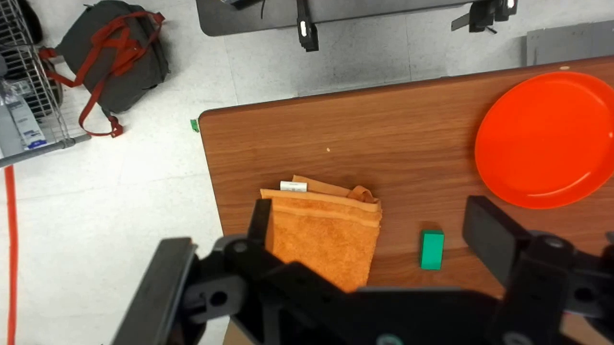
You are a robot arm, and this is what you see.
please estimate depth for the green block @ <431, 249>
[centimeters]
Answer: 53.2
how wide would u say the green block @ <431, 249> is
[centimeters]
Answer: 3.5
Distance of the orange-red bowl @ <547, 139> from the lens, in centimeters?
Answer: 47.8
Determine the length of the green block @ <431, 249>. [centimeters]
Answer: 6.6
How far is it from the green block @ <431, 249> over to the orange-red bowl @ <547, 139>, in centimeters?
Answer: 21.9
